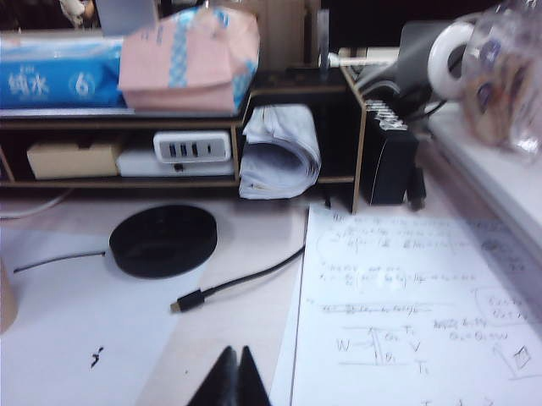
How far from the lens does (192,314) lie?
1.000ft

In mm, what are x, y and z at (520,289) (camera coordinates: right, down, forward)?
(201, 73, 318)

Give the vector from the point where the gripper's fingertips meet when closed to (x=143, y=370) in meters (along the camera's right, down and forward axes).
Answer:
(-0.081, 0.078, 0.167)

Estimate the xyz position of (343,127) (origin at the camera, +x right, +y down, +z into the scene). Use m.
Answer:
(0.083, -0.092, 0.476)

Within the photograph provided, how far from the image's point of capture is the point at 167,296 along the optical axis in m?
0.322

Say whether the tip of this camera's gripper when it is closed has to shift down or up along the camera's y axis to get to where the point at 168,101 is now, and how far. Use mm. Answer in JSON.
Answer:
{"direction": "up", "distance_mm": 131}

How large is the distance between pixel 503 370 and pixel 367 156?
0.259m

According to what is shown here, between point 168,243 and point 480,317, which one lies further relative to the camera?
point 168,243

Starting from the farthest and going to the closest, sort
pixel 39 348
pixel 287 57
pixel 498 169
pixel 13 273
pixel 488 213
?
pixel 287 57 → pixel 488 213 → pixel 498 169 → pixel 13 273 → pixel 39 348

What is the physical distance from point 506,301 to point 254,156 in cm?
25.6

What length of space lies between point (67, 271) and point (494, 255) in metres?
0.392

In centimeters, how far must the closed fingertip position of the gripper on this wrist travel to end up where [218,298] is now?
23.1

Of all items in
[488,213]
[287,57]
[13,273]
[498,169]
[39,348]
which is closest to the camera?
[39,348]

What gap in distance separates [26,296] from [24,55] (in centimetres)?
24.2

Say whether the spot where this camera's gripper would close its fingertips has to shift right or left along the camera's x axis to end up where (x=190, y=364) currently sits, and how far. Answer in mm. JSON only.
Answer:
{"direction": "left", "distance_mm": 50}

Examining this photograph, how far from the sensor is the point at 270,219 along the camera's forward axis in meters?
0.419

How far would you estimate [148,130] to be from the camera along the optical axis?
43.5 centimetres

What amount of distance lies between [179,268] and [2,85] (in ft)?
0.816

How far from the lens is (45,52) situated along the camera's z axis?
0.396m

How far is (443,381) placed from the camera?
0.818 ft

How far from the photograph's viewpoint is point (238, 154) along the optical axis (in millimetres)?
398

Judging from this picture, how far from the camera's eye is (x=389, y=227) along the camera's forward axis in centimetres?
40.0

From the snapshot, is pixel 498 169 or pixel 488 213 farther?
pixel 488 213

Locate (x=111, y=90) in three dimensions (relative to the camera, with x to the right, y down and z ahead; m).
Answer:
(-0.162, -0.109, 0.380)

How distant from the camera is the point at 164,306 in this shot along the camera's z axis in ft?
1.026

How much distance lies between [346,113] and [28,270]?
363mm
